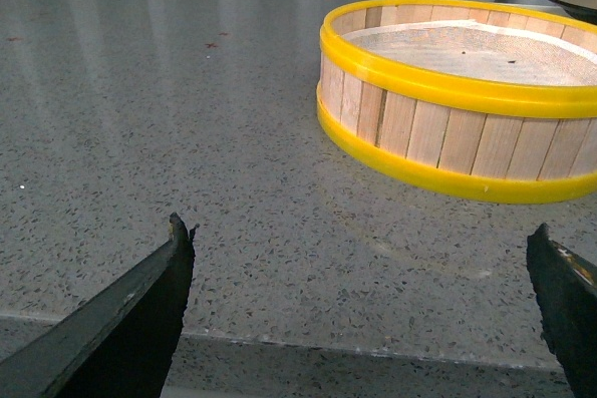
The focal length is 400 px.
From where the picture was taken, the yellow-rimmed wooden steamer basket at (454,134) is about 206 mm away.
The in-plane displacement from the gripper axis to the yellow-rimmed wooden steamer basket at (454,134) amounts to 60 mm to the right and 21 mm down.
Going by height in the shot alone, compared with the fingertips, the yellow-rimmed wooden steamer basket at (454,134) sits higher.
